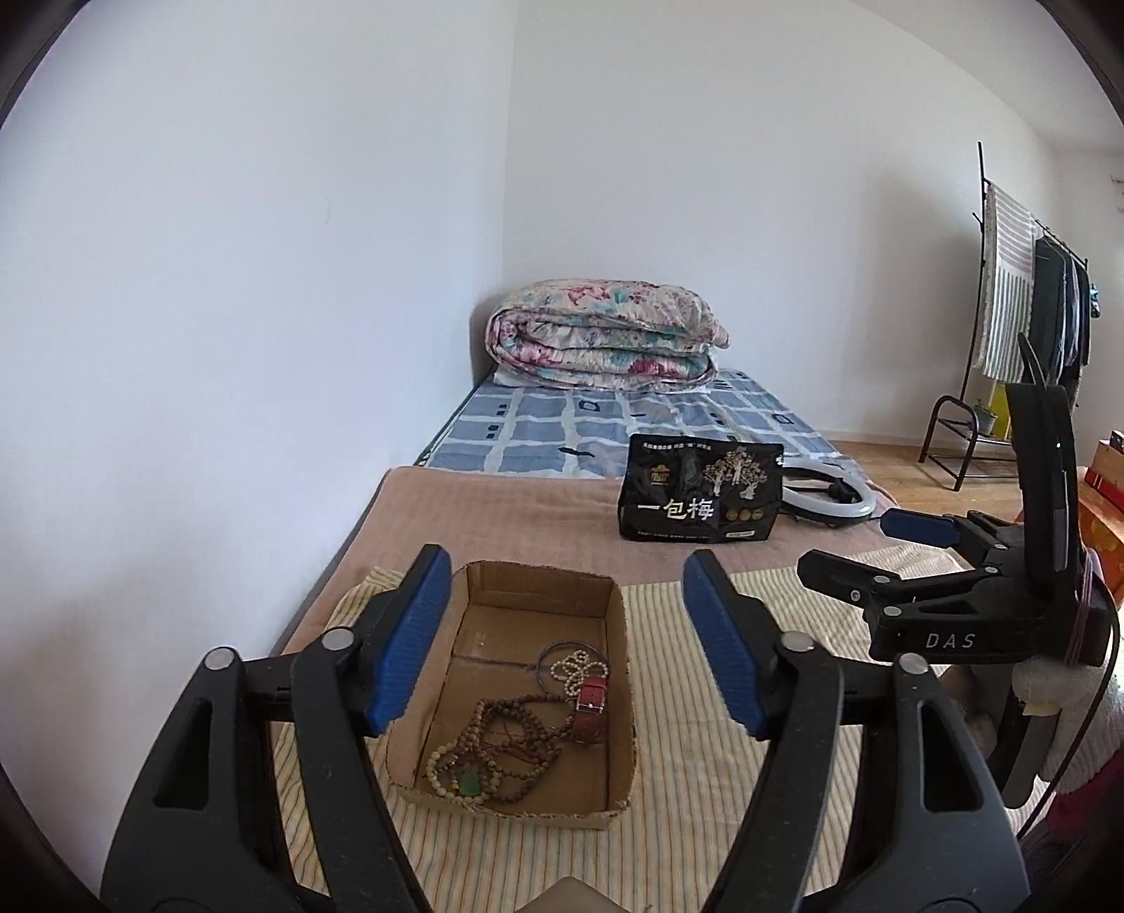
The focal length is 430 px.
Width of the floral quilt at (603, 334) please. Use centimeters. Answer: 33.4 centimeters.
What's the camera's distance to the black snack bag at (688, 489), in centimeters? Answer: 58.1 centimeters.
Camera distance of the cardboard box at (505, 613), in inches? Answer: 17.4 inches.
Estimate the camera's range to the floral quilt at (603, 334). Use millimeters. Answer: 1268 millimeters.
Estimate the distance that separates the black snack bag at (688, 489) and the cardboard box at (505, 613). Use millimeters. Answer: 299 millimeters.
